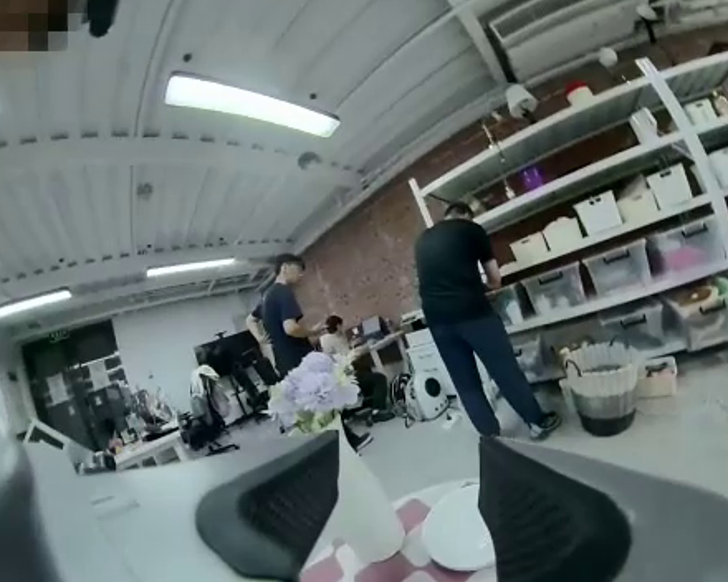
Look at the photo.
quick check: pixel column 215, row 318 or the plate at column 457, row 529 closer to cam?
(a) pixel column 215, row 318 (b) the plate at column 457, row 529
-> b
quick check: pixel column 247, row 217 or pixel column 540, row 361 closer to cam?
(a) pixel column 540, row 361 (b) pixel column 247, row 217
-> a
quick check: pixel column 253, row 435 or pixel column 574, row 109 closer to cam?
(a) pixel column 574, row 109 (b) pixel column 253, row 435
-> a
quick check: pixel column 387, row 147 or pixel column 573, row 271 closer to cam?
(a) pixel column 387, row 147 (b) pixel column 573, row 271
-> b
what is distance between pixel column 247, row 217 and the plate at column 457, row 529
(a) 3.80 m (b) 2.28 m
-> a
For the log: distance between pixel column 573, row 271 and pixel column 540, row 361?
(a) 1.05 m (b) 1.65 m (c) 0.68 m
-> c
